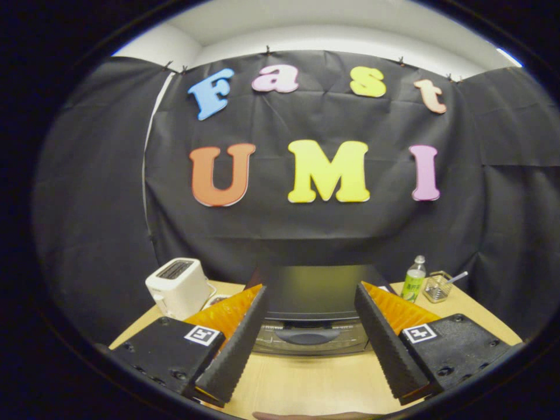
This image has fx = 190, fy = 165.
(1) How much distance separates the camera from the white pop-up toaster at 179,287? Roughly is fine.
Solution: The white pop-up toaster at 179,287 sits about 16 inches away.
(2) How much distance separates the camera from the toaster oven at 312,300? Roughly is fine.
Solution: The toaster oven at 312,300 sits about 12 inches away.
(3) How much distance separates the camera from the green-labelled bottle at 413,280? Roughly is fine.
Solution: The green-labelled bottle at 413,280 sits about 16 inches away.
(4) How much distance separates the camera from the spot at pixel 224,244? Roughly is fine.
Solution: The spot at pixel 224,244 sits about 31 inches away.
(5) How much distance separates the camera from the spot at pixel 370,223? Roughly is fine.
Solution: The spot at pixel 370,223 sits about 28 inches away.
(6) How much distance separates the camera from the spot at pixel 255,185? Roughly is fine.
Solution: The spot at pixel 255,185 sits about 30 inches away.
